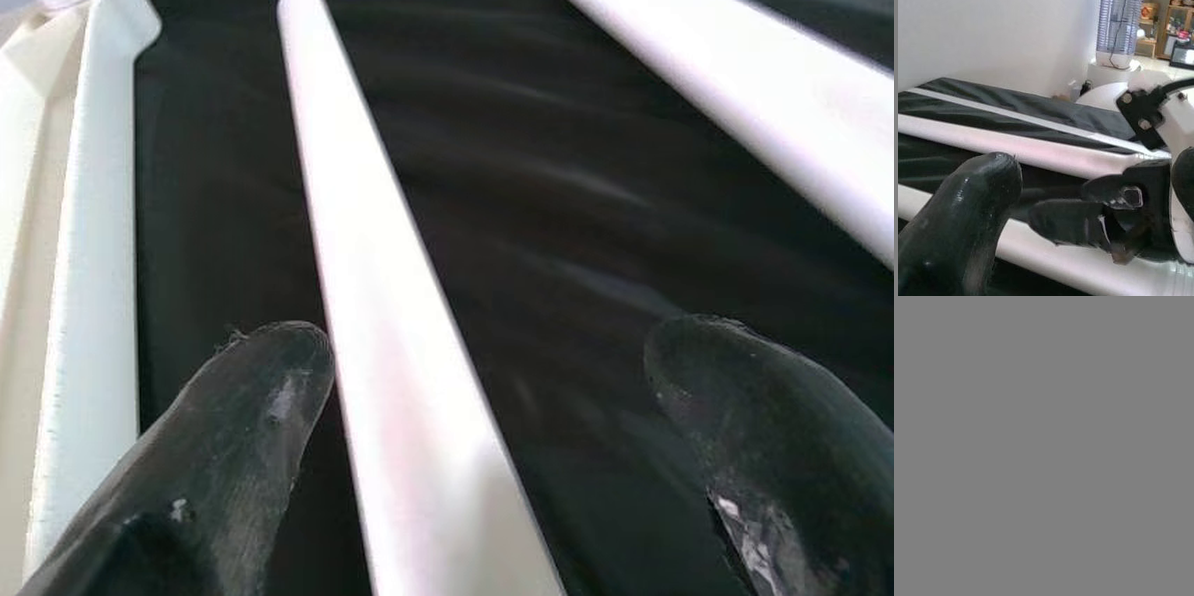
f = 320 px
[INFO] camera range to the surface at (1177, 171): 10 centimeters
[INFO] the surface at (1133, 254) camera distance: 19 centimeters
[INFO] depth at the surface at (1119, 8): 128 centimeters
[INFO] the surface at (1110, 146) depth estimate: 47 centimeters
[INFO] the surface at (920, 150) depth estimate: 46 centimeters
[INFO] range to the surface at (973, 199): 7 centimeters
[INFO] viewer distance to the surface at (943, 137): 46 centimeters
